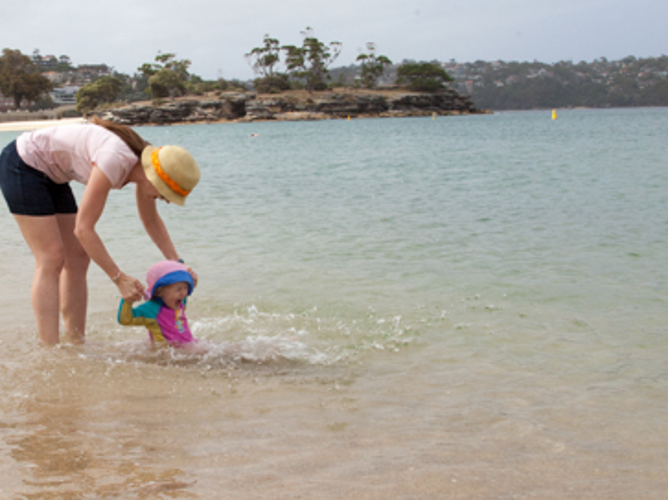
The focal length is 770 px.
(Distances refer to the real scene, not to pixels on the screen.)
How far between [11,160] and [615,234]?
854 centimetres

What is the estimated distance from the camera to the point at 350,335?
538 cm

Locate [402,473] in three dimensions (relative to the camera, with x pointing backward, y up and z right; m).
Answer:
(-3.04, -0.86, 0.26)

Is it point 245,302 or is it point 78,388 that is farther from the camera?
point 245,302

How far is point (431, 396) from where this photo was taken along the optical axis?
161 inches

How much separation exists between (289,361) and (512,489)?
6.40ft

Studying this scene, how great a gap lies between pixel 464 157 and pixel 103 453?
2991 cm

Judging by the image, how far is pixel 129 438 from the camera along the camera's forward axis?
129 inches

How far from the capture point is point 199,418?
357 centimetres

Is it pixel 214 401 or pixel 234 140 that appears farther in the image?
pixel 234 140

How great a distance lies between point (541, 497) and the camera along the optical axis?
287cm

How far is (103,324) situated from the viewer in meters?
5.52

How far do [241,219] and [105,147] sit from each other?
8642 mm

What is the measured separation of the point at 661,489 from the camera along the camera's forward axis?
3000 millimetres

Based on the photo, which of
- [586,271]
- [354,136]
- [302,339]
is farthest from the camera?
[354,136]

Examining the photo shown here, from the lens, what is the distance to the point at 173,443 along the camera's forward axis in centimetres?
323

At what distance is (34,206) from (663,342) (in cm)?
411

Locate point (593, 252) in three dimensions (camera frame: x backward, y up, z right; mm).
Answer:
(-9172, -29, 2970)

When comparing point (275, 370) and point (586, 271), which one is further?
point (586, 271)

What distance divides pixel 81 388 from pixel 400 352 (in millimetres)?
2007

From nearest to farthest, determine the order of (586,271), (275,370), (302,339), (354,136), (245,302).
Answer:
(275,370)
(302,339)
(245,302)
(586,271)
(354,136)

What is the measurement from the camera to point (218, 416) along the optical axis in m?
3.62

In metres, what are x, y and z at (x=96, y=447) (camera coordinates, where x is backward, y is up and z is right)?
(-3.13, -0.82, -0.98)
